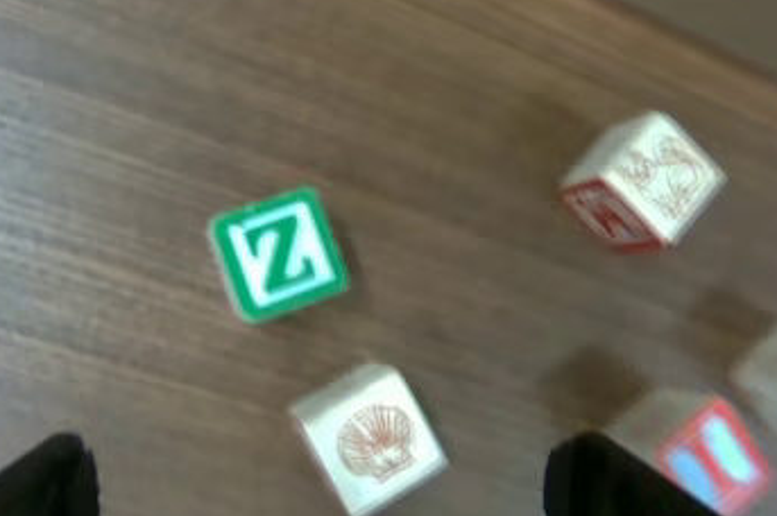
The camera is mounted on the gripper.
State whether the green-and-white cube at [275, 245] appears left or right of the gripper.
left
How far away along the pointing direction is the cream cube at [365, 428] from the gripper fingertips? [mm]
roughly 82 mm
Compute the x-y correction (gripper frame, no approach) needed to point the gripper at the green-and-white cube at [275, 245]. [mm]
left: 15 mm, down: 24 mm
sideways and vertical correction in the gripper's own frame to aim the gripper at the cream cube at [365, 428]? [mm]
right: 9 mm, down: 67 mm
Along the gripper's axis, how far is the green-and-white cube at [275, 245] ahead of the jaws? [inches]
roughly 4 in
